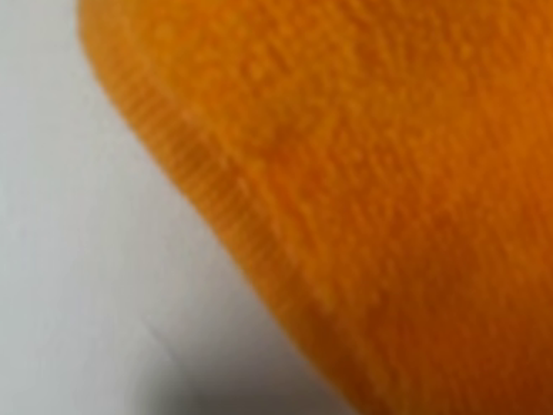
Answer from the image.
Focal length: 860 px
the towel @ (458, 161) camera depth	10.6 centimeters
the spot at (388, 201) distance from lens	10.6 centimeters
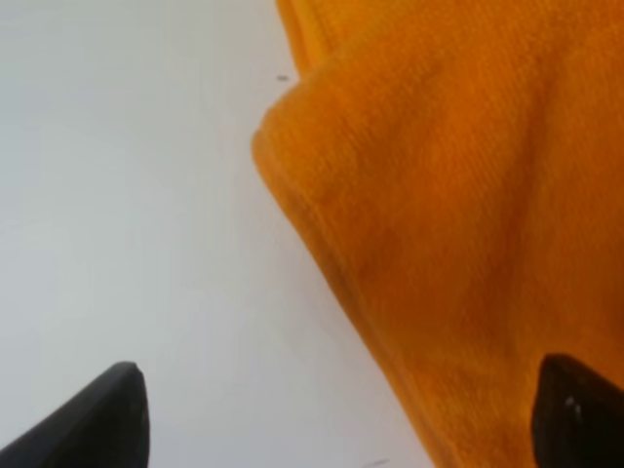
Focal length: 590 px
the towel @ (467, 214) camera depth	15.8 centimeters
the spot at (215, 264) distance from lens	18.2 centimeters
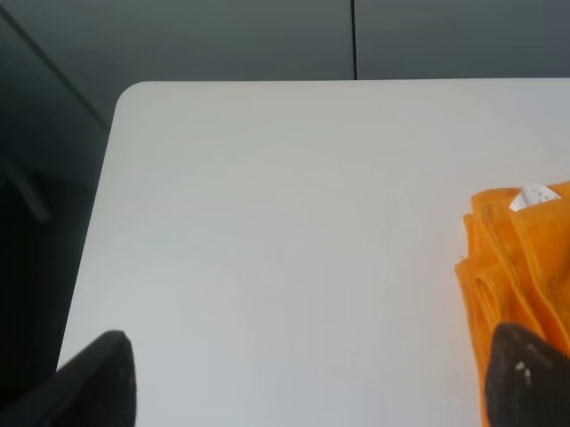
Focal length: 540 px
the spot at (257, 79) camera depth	73.0 centimeters
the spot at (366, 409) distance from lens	43.8 centimeters
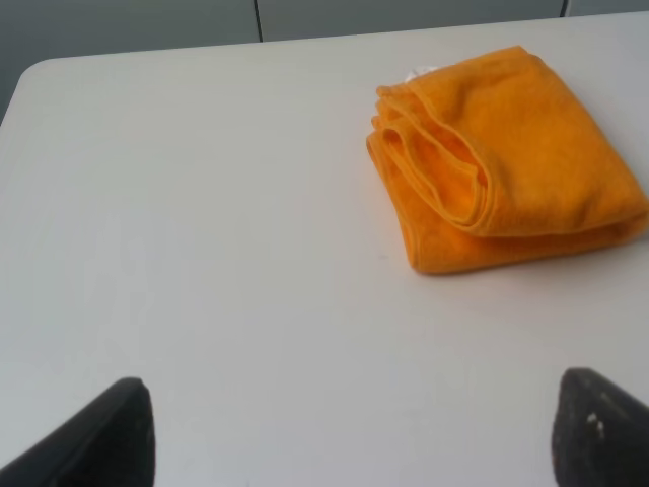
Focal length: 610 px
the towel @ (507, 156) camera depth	45.1 centimeters
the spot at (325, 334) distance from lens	43.2 centimeters
